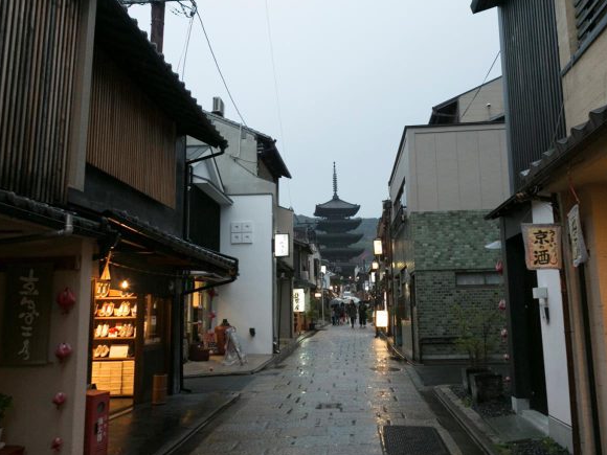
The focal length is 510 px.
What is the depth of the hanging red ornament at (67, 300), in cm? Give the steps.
Edge pixels: (66, 287), (66, 314)
Actual span ≈ 32.4 cm
Span in pixels = 314 - 287 = 27 px
Distance from the camera = focal length × actual span / span in pixels = 510 × 32.4 / 27 = 612.0 cm
